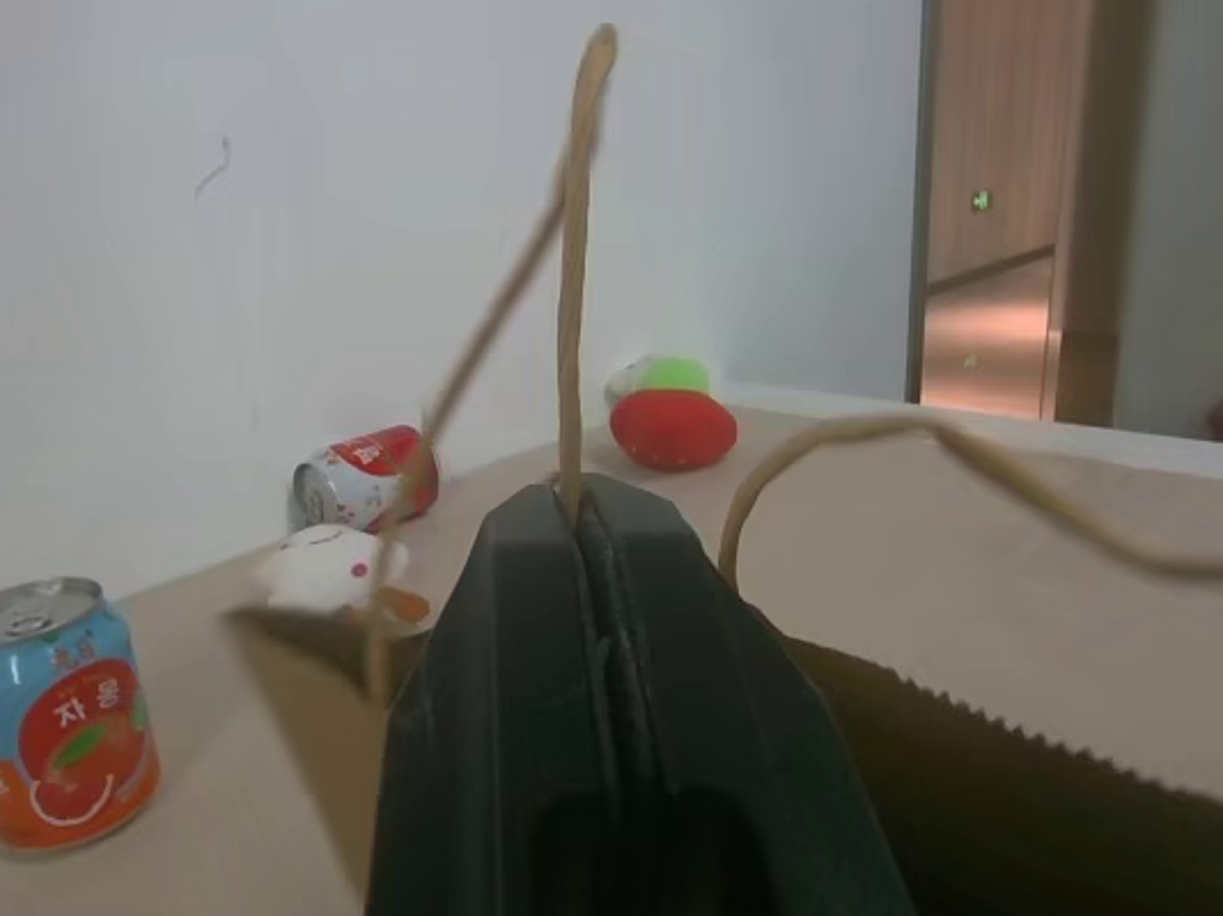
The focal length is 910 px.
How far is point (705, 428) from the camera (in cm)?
67.0
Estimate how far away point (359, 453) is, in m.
0.637
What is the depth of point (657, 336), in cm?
86.0
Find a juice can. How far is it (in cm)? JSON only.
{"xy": [49, 712], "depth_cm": 31.9}
